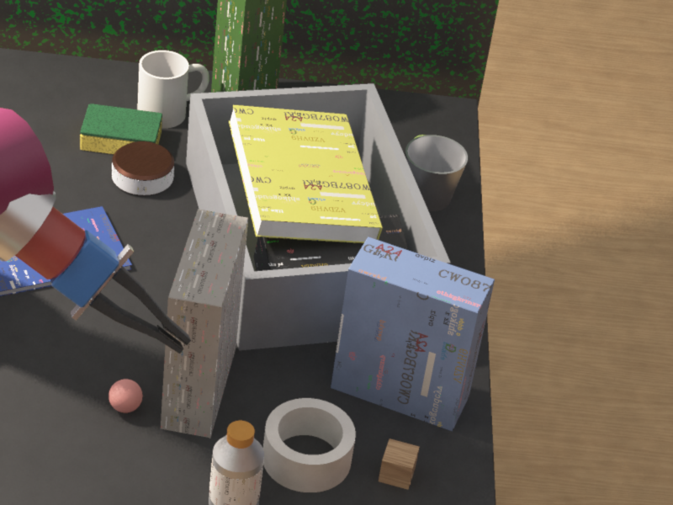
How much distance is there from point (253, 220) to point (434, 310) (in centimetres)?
31.5

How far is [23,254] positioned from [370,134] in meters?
0.884

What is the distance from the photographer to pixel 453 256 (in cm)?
237.4

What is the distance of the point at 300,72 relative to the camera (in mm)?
2698

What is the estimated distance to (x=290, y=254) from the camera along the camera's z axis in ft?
7.272

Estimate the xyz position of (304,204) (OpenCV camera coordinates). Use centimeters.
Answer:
(-4.0, -6.2, 222.7)

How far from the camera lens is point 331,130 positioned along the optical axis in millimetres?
2361

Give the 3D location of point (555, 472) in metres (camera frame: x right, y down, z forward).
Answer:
(0.402, 0.403, 3.211)

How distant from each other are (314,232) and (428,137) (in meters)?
0.308

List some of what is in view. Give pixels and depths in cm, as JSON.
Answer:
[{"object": "bottle", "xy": [236, 467], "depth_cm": 192.8}]

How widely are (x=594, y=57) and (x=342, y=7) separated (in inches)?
69.26

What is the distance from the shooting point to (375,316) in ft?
6.759

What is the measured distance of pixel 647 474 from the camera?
10.605ft

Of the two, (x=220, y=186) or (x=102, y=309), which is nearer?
(x=102, y=309)

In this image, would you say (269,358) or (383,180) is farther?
(383,180)

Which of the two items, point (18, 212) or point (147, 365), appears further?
point (147, 365)

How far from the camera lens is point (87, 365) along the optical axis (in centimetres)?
214.4

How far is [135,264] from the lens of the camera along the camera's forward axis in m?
2.293
